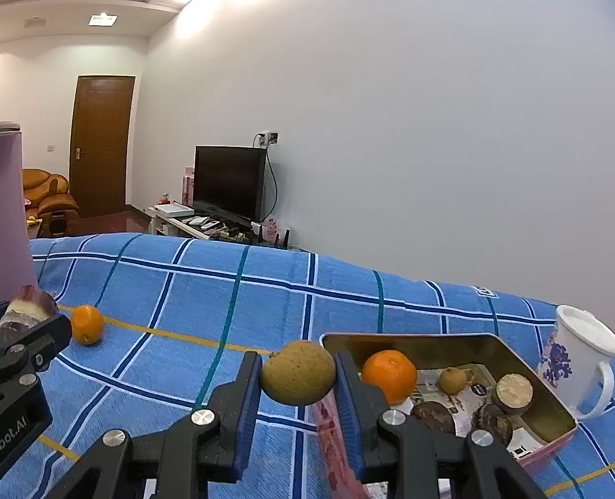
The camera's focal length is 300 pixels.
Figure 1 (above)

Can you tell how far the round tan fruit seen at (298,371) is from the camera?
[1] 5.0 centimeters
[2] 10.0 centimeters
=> 2
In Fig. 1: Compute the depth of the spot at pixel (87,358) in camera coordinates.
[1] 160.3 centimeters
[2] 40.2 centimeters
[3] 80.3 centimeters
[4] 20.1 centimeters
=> 4
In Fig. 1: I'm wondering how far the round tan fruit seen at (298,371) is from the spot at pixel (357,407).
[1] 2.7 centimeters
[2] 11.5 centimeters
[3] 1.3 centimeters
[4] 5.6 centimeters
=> 1
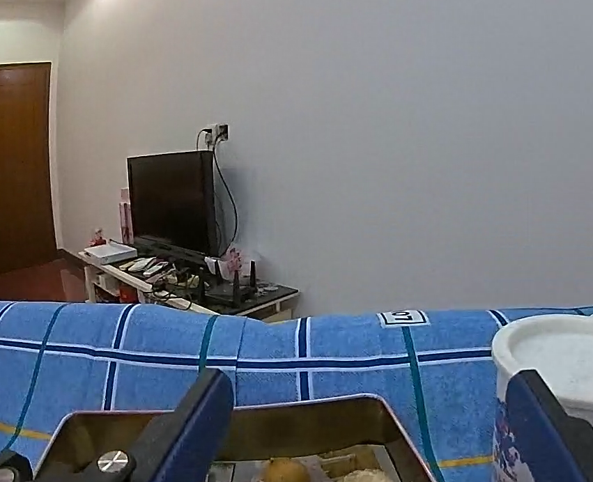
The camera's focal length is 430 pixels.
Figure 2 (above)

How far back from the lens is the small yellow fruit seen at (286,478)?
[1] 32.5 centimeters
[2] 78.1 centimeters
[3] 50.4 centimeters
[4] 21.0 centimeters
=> 4
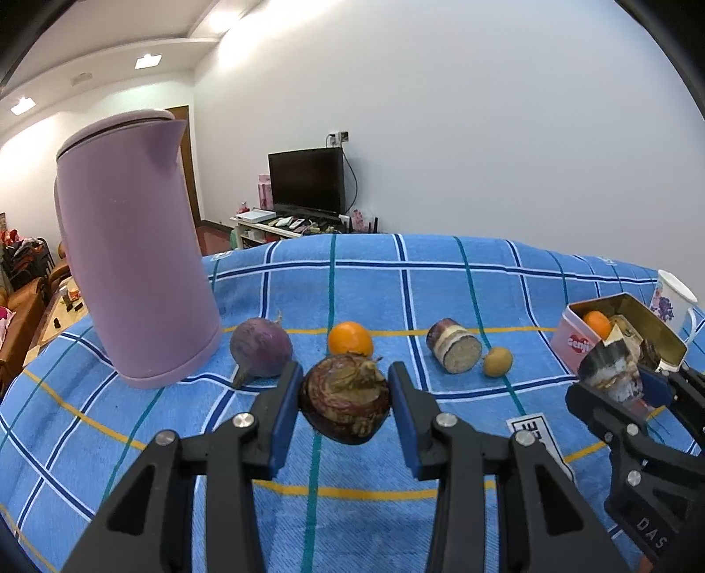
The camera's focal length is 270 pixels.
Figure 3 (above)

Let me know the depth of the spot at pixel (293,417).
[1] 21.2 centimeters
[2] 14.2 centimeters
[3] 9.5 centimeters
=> 3
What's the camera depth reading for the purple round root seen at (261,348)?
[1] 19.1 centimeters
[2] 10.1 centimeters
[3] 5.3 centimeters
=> 1
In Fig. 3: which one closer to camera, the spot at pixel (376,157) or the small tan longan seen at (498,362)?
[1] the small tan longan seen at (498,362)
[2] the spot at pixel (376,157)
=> 1
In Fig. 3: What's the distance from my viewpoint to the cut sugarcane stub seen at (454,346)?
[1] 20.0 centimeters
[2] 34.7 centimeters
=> 1
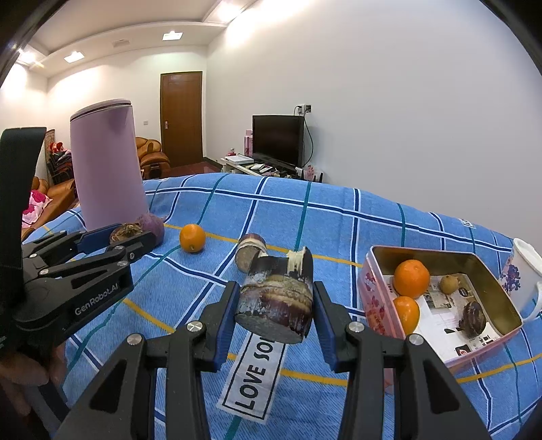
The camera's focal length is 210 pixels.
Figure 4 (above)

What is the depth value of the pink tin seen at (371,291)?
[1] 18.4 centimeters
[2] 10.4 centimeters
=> 1
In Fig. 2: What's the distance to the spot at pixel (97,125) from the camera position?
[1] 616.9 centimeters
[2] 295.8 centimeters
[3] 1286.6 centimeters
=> 2
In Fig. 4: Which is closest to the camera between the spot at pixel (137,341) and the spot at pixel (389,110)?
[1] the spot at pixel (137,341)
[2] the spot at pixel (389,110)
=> 1
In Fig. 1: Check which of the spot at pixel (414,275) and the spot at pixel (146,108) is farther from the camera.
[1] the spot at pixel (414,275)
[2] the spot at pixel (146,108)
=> 2
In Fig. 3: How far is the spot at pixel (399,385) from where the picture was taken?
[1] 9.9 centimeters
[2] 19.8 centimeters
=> 1
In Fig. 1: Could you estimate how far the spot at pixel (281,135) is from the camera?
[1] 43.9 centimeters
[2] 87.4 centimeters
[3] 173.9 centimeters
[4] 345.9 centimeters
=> 3
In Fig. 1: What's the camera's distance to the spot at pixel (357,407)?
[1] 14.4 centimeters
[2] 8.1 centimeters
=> 2
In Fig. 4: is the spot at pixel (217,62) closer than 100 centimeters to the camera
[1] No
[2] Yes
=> 1
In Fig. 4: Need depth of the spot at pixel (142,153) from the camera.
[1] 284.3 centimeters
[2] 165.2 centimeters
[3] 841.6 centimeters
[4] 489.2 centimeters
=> 1
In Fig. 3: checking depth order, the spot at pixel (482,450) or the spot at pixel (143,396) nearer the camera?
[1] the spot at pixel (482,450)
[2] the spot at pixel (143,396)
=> 1
